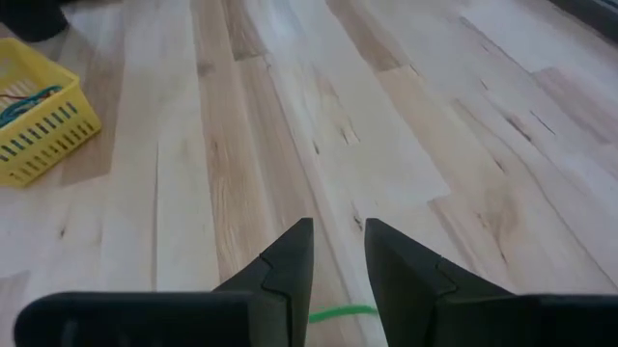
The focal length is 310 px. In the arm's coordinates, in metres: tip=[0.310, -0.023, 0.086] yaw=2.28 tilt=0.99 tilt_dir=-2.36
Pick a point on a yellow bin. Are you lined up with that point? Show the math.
Yellow bin: at (48, 131)
Going straight down, the gripper lands at: (345, 304)
Gap right in the image ~ -0.247 m
Gap up in the image ~ 0.138 m
Image right, in the arm's axes = (cos(yaw), sin(yaw)) = (cos(2.28), sin(2.28)) = (-0.651, 0.759)
Image up, in the arm's axes = (-sin(yaw), cos(yaw)) = (-0.759, -0.651)
Move = gap right * image right + gap up * image up = -0.247 * (-0.651, 0.759) + 0.138 * (-0.759, -0.651) = (0.056, -0.277) m
Target = tip + move = (0.310, -0.023) + (0.056, -0.277) = (0.366, -0.300) m
Length of the move = sqrt(0.056**2 + (-0.277)**2) = 0.283 m
Lined up (within 0.02 m)? 0.283 >= 0.02, so no
